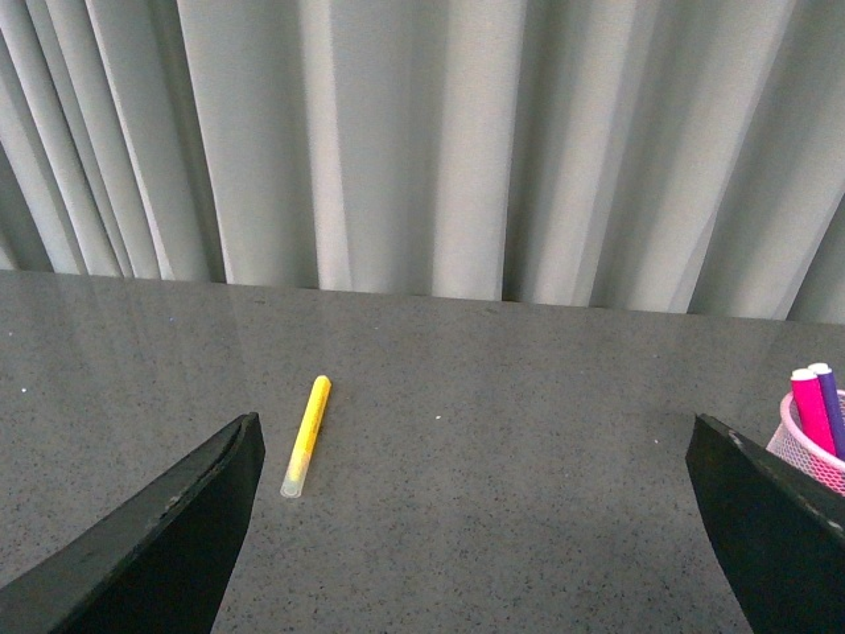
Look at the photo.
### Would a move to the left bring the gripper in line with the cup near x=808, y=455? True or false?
False

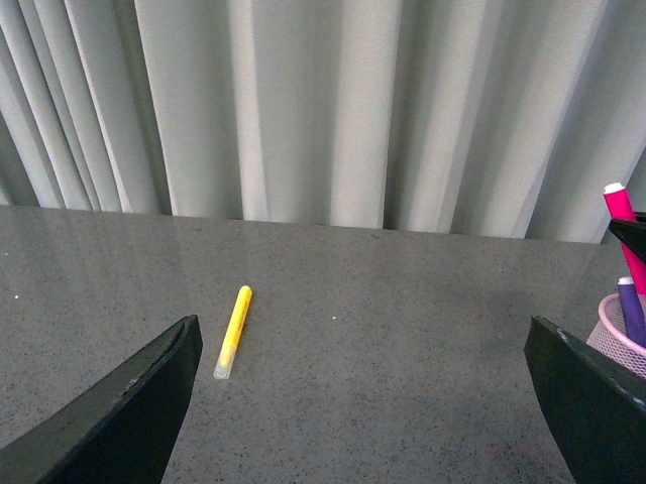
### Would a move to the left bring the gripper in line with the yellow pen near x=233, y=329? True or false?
True

